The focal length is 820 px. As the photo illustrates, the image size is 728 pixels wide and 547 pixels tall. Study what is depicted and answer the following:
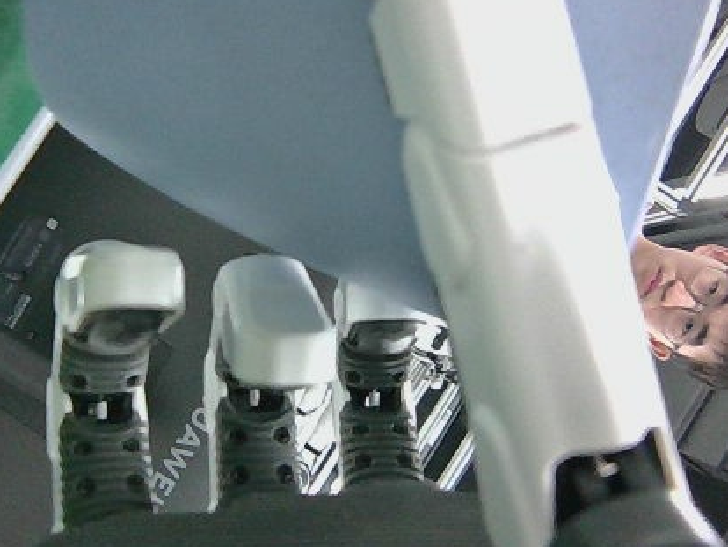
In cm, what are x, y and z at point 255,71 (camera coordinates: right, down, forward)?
(-1.5, -2.8, 11.2)

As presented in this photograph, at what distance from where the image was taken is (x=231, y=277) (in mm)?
174

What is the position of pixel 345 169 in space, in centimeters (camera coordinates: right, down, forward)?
(-0.3, -1.4, 11.3)

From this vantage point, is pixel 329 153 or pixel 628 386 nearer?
pixel 628 386

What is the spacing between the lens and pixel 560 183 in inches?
2.99

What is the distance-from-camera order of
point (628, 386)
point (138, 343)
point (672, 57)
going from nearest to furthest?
point (628, 386)
point (672, 57)
point (138, 343)

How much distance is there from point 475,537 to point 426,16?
0.182ft

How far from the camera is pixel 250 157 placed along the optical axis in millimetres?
117

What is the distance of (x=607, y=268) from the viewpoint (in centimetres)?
7.6

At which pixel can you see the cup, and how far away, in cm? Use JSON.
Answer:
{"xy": [264, 43], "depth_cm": 11.0}

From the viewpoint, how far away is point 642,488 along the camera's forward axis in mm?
73

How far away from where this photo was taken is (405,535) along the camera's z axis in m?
0.092

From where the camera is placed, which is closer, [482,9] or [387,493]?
[482,9]

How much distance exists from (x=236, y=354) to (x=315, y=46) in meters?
0.079

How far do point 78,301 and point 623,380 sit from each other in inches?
4.26

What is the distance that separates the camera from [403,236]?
114 mm

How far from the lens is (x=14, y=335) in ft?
1.914

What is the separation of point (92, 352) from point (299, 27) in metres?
0.086
